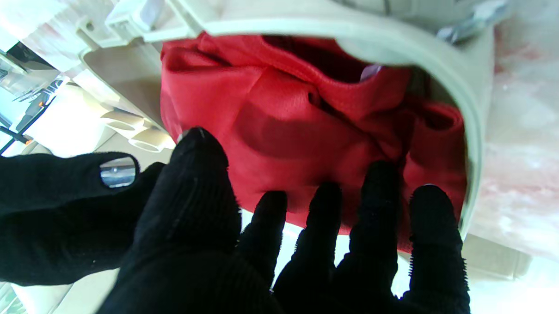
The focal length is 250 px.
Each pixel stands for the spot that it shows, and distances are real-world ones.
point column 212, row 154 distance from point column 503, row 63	13.5 centimeters
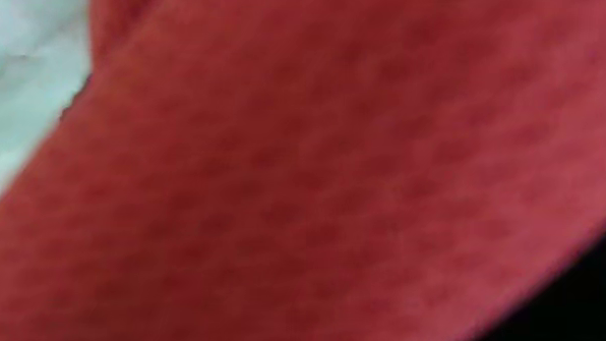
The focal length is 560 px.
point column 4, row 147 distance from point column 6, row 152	0.3 centimeters
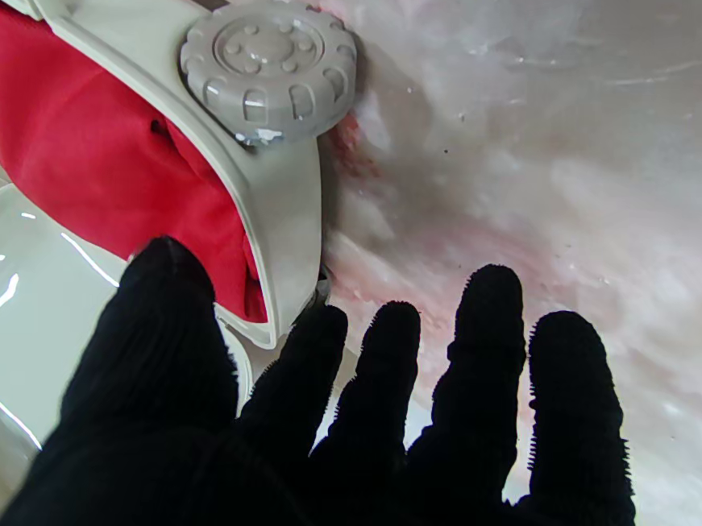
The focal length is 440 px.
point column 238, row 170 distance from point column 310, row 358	6.4 centimeters
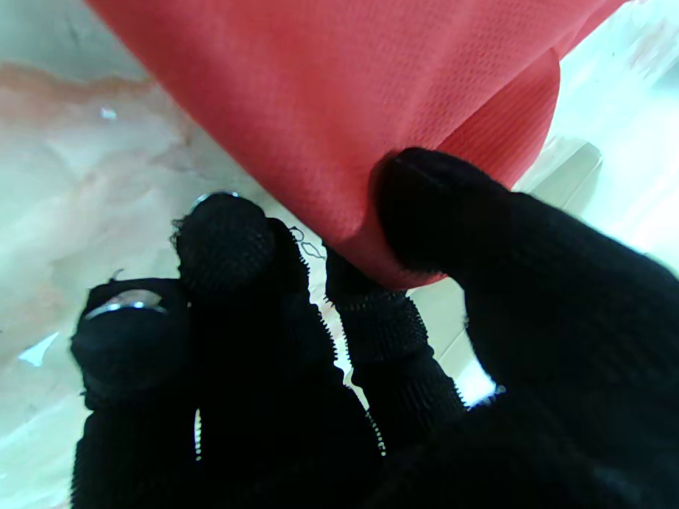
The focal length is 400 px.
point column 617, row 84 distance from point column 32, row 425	54.7 centimeters
